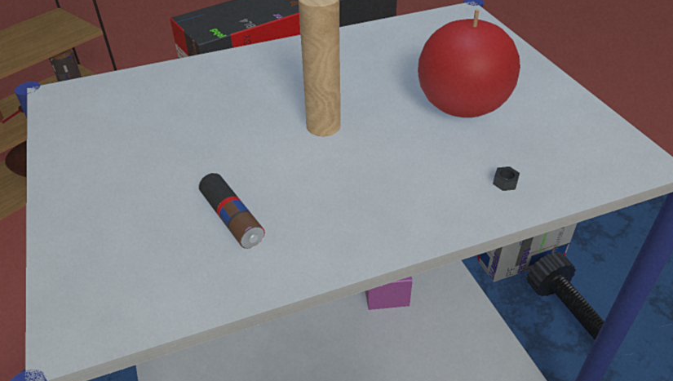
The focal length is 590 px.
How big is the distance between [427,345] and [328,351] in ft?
0.32

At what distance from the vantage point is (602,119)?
377mm

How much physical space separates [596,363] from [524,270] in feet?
0.67

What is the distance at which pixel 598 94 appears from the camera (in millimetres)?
2029

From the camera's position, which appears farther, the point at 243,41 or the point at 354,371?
the point at 354,371

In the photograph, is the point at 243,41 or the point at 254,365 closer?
the point at 243,41

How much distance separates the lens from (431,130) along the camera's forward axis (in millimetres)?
371

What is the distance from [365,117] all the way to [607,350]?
0.847ft

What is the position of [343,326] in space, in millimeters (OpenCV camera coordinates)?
(7, 139, 601)

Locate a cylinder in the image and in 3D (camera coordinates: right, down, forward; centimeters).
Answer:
[321,62], at (-0.9, -7.2, 33.2)

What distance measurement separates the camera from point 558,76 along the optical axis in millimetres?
416

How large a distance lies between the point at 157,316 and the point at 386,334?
0.36 meters

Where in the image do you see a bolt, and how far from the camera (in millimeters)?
(556, 282), 611 millimeters

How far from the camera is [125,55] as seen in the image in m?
2.27

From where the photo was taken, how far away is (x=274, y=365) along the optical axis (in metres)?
0.57

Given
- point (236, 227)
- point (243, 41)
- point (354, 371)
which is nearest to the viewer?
point (236, 227)

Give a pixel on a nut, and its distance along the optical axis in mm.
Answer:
(506,178), 337 mm

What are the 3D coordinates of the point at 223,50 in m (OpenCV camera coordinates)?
(-0.086, -0.106, 0.449)

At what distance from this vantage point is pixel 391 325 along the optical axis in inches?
23.68

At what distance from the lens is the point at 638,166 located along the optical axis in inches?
13.51

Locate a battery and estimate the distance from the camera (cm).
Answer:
[232, 210], 30.1 cm
